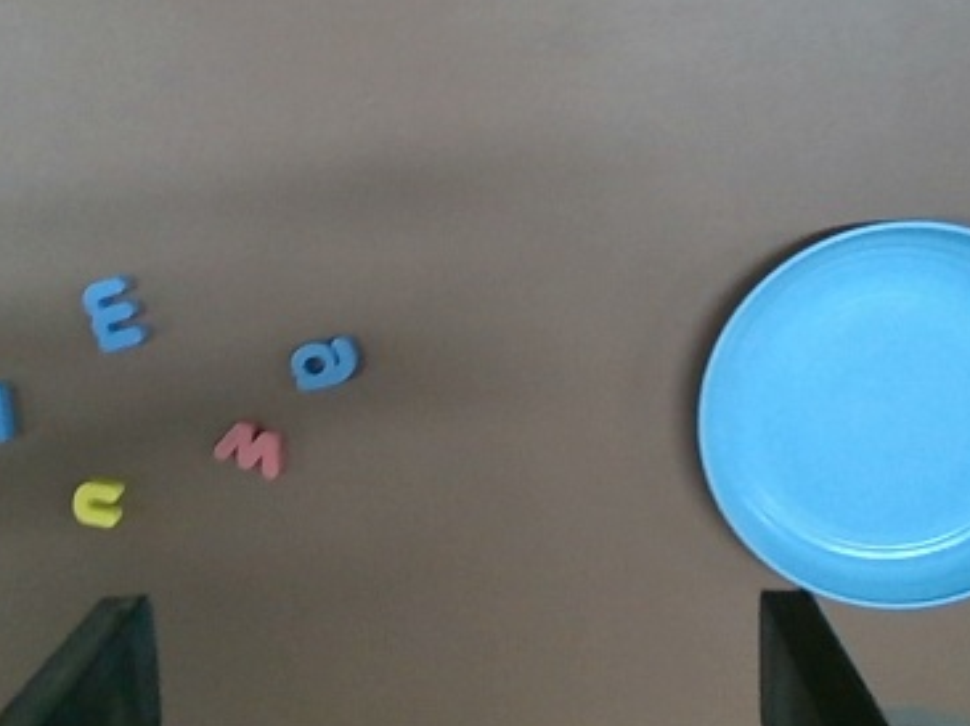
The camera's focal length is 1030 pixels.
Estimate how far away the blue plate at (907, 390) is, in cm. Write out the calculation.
True size: about 19.4 cm
Edge pixels: (906, 223), (906, 605)
Size in the image = 605 - 223 = 382 px
Distance = focal length * true size / size in the image = 1030 * 19.4 / 382 = 52.3 cm
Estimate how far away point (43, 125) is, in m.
0.524
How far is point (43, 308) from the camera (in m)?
0.541
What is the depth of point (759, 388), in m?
0.516
